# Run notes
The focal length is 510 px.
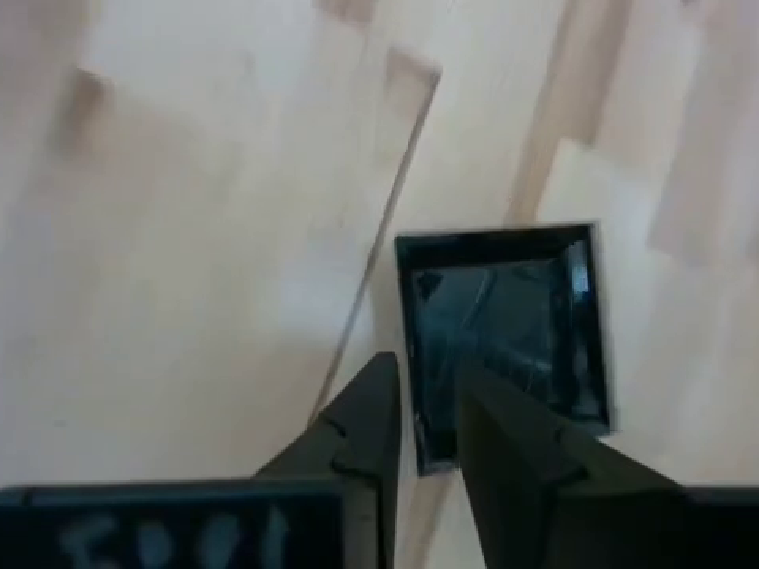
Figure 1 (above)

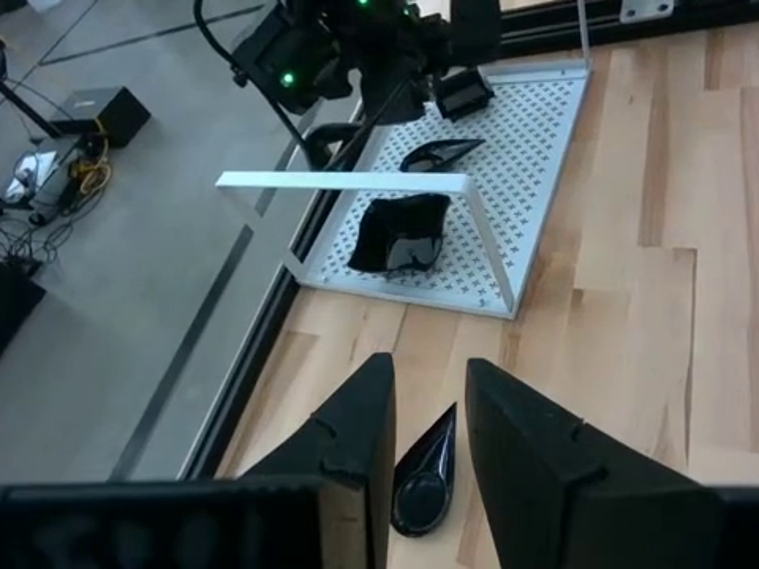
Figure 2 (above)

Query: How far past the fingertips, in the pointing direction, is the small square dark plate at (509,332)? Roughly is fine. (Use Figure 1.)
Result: 43 mm
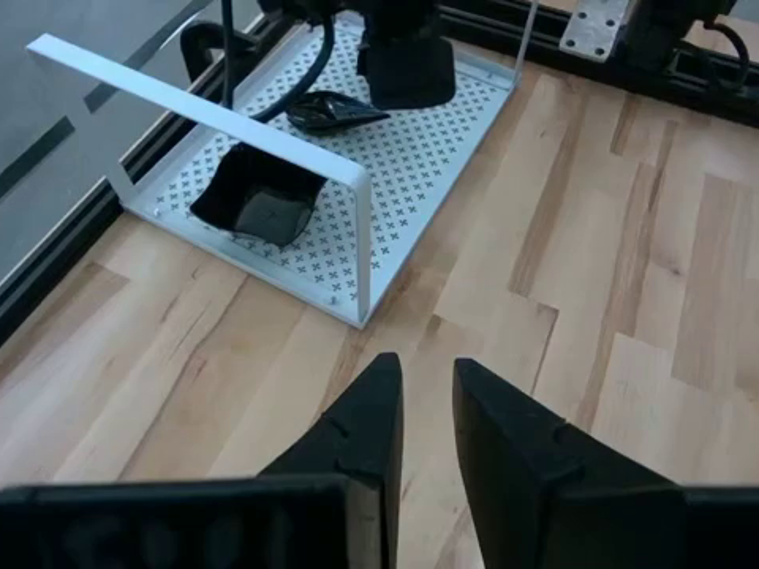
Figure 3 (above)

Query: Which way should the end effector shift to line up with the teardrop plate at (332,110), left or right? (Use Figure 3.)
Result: left
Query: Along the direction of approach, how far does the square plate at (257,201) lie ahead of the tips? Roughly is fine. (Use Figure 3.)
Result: 325 mm
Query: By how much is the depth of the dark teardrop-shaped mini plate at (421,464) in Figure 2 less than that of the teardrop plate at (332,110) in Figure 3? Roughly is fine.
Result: 98 mm
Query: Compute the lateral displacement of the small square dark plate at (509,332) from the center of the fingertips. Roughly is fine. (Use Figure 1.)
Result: right by 26 mm
